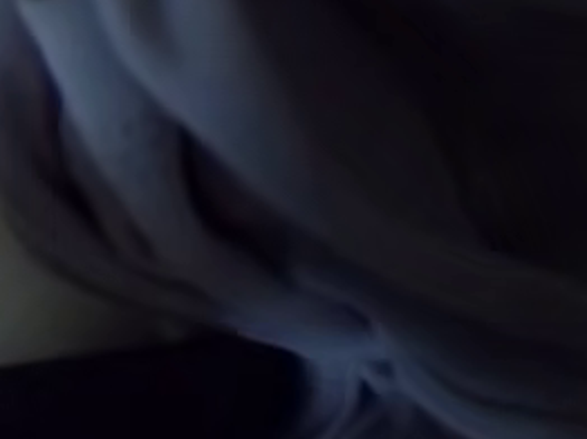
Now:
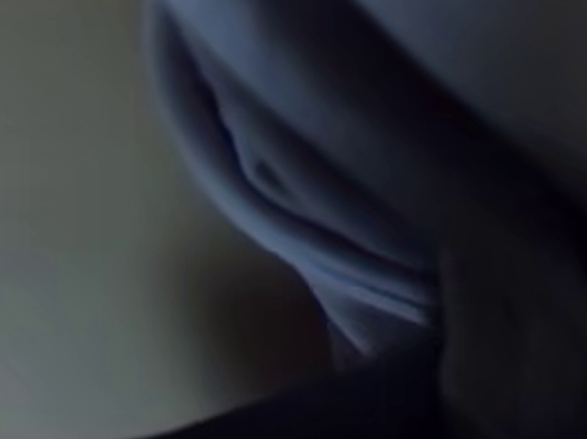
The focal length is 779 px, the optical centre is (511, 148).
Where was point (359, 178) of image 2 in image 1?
moved
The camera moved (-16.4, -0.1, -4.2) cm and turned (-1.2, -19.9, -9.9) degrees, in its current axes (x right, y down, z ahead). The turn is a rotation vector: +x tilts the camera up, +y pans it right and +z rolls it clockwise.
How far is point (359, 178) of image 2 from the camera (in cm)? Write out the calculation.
In image 1: it moved, so can't triangulate
Depth by eye ≈ 9.9 cm
